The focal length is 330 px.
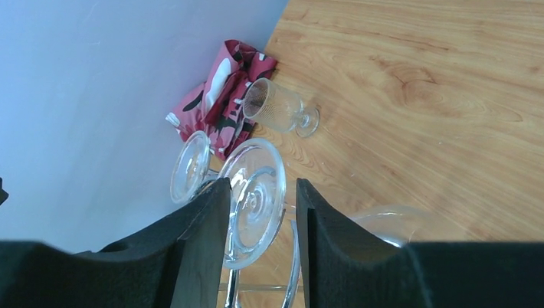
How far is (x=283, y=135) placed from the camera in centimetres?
61.5

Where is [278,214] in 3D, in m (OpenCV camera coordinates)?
(0.003, 0.027, 0.153)

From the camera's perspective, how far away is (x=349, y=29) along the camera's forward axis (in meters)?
0.551

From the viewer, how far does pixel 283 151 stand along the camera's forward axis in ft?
1.967

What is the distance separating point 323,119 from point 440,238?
26.0 centimetres

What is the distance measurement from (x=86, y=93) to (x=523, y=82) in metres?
0.755

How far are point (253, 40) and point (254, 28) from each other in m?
0.027

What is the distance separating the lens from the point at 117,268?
47 millimetres

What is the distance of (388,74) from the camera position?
0.459 meters

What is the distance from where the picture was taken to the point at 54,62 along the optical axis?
2.138 feet

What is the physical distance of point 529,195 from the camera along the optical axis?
29.4 cm

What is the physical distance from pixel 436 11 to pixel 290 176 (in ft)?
1.065

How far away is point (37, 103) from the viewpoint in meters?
0.670

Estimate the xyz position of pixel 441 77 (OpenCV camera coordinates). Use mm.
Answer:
(207, -94, 393)

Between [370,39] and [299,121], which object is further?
[299,121]

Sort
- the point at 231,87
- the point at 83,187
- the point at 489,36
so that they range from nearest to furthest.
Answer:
the point at 489,36 → the point at 231,87 → the point at 83,187

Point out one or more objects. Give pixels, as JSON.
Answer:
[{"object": "wine glass", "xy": [257, 204]}]

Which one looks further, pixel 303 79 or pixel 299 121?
pixel 303 79
